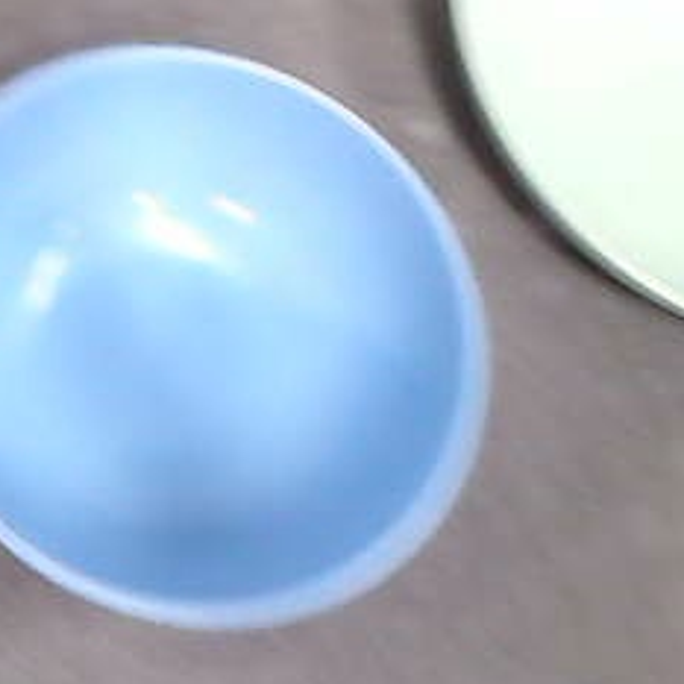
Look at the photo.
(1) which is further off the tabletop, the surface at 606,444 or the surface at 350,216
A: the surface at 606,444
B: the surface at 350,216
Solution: B
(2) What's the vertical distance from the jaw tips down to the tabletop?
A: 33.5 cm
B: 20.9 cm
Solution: B
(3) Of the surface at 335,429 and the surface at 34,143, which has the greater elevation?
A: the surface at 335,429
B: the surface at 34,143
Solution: B
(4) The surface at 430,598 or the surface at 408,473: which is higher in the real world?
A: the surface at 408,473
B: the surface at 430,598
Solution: A
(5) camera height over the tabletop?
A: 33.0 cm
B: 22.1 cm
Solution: A
